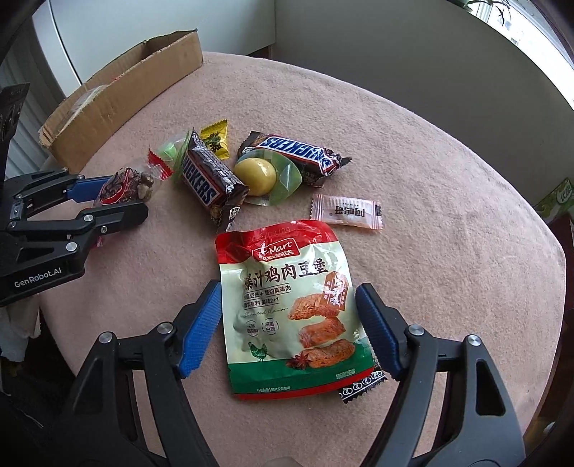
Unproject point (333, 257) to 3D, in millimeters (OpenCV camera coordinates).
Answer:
(25, 17, 120)

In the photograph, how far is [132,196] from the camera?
0.127m

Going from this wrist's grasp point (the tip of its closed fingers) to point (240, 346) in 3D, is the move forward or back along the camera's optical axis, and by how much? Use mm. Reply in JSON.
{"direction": "back", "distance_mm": 26}

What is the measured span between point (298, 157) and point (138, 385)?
0.193 metres

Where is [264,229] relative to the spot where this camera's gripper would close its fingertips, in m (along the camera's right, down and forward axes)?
(-0.015, -0.035, 0.002)

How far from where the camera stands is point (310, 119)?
0.618ft

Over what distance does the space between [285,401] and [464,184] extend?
22.9 cm

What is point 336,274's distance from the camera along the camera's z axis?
11.4 cm

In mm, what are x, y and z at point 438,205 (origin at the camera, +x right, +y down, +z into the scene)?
(123, -17, 151)

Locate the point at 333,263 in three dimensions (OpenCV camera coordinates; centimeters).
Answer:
(2.5, 2.0, 11.8)

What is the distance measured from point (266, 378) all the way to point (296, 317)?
0.038 metres

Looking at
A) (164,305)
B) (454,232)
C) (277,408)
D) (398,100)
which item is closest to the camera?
(277,408)

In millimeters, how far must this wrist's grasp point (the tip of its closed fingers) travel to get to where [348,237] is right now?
50

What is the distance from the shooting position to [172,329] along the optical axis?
0.234 feet

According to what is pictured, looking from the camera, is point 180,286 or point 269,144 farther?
point 269,144

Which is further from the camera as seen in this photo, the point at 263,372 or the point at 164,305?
the point at 164,305

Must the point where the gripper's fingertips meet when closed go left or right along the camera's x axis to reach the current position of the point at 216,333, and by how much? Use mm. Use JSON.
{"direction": "left", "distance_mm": 42}

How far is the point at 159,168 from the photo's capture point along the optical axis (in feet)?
0.440

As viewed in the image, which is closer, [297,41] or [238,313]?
[238,313]

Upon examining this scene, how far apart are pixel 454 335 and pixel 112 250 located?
26.0cm

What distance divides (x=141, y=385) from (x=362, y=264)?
0.556 feet

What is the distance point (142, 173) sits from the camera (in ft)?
0.421

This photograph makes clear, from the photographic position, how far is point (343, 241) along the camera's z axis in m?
0.139

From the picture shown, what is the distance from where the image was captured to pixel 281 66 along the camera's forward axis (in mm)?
238

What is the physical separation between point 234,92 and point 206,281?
204 mm

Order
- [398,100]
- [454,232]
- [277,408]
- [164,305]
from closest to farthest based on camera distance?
[277,408] < [164,305] < [454,232] < [398,100]

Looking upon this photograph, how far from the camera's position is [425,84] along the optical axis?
0.442 m
